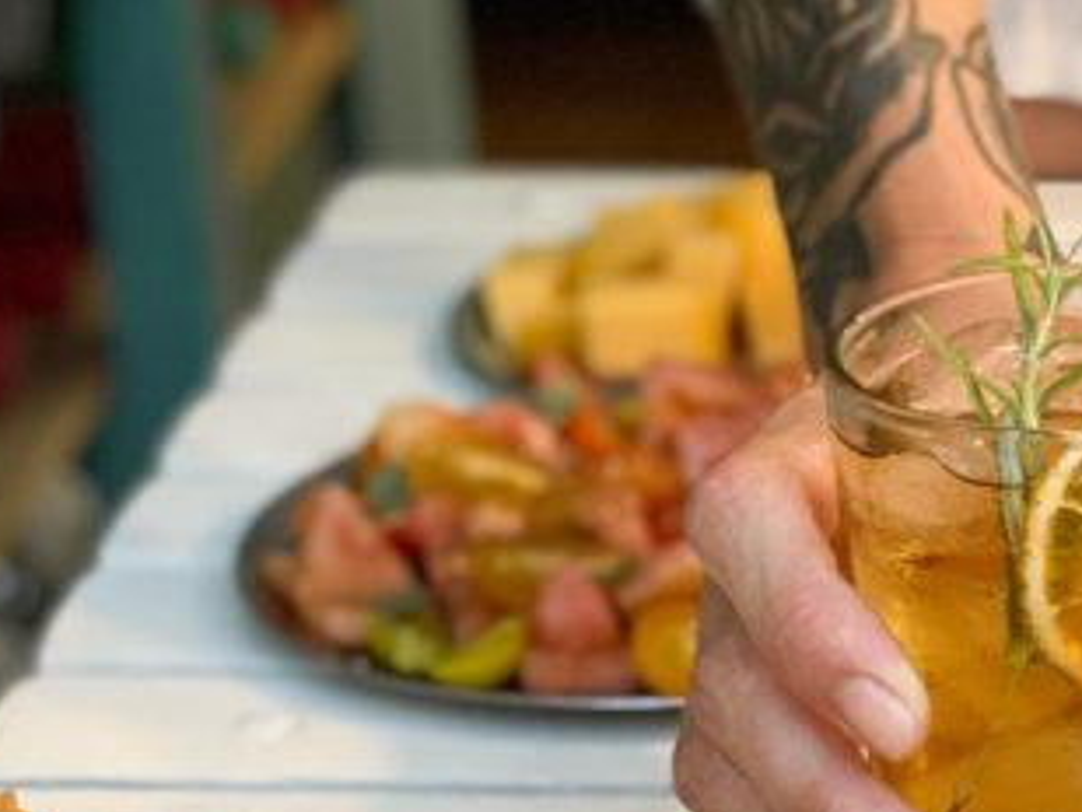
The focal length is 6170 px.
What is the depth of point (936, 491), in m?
0.985
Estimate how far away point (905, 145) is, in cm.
125.7
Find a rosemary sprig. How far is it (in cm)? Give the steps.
Location: (1034, 369)
Edge pixels: (1013, 666), (1048, 215)
Size in the image = sqrt((1048 - 1013)^2 + (666 - 215)^2) = 452 px
Actual size ≈ 7.4 cm
Depth = focal length * actual size / size in the image = 6170 * 7.4 / 452 = 101.0 cm
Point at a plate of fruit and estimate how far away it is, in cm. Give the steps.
Location: (505, 544)
Edge pixels: (253, 607), (779, 397)
Size in the image = sqrt((779 - 253)^2 + (607 - 397)^2) = 566 px
Actual size ≈ 12.0 cm
Depth = focal length * actual size / size in the image = 6170 * 12.0 / 566 = 130.8 cm
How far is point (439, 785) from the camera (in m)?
1.213
